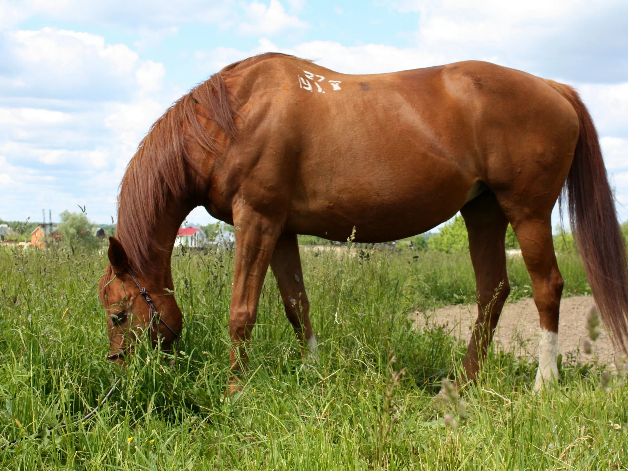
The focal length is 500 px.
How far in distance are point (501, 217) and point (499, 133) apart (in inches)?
30.2

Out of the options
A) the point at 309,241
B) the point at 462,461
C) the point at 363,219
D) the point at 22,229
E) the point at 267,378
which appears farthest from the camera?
the point at 309,241

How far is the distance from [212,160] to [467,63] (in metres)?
1.93

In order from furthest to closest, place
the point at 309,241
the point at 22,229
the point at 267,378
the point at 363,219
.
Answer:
the point at 309,241, the point at 22,229, the point at 363,219, the point at 267,378

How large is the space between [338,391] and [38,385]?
60.8 inches

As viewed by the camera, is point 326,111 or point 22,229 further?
point 22,229

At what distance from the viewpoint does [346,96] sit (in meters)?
3.30

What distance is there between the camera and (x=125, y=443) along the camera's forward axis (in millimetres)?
2298

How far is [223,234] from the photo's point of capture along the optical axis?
162 inches

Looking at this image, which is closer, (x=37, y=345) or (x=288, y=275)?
(x=37, y=345)

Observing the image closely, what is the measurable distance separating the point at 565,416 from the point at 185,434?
5.87 feet

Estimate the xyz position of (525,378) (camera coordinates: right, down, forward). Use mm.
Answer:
(1527, 1034, 3592)

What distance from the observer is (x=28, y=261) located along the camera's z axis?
4393 mm

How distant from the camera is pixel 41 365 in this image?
105 inches

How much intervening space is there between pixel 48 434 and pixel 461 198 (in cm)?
271

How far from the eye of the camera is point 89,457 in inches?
89.6

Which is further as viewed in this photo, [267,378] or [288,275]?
[288,275]

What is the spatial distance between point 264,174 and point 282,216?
0.93ft

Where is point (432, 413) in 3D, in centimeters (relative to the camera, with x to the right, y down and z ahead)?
(65, 98, 274)

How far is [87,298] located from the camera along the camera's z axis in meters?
3.70

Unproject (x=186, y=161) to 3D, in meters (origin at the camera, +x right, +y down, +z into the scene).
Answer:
(-0.79, -0.46, 3.13)

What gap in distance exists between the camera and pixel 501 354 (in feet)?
10.8

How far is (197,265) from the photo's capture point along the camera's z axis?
5175mm
